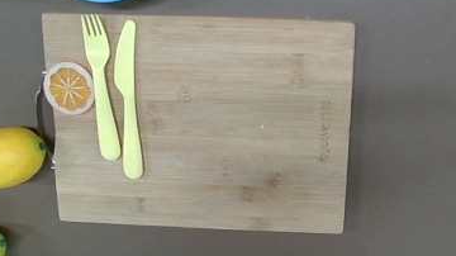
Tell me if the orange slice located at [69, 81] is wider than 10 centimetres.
No.
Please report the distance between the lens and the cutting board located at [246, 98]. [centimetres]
53.3 centimetres.
